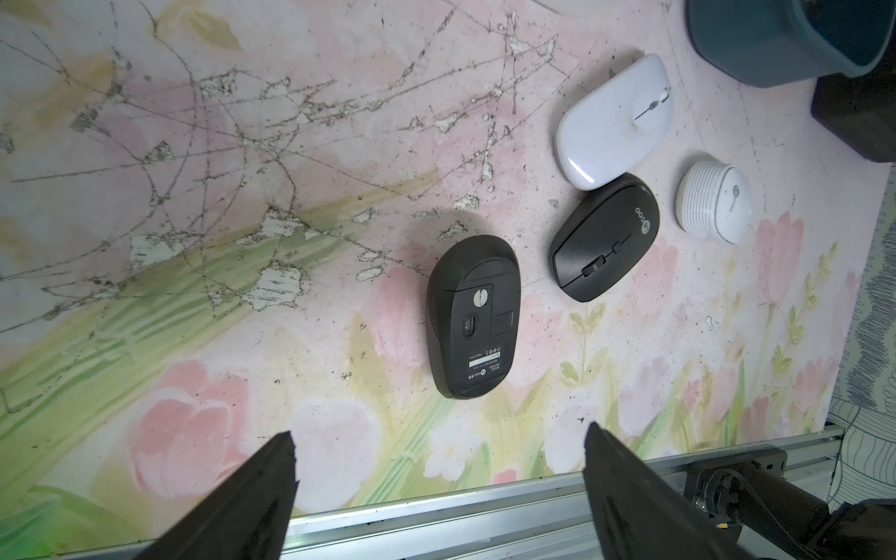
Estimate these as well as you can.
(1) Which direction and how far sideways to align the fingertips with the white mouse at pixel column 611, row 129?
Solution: 112 mm right
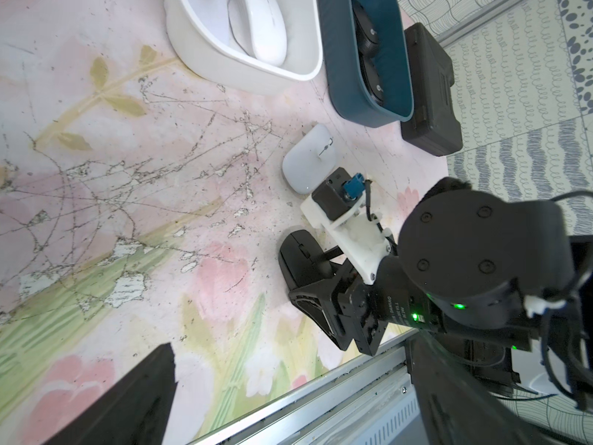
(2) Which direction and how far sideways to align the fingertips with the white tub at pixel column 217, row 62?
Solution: 70 mm left
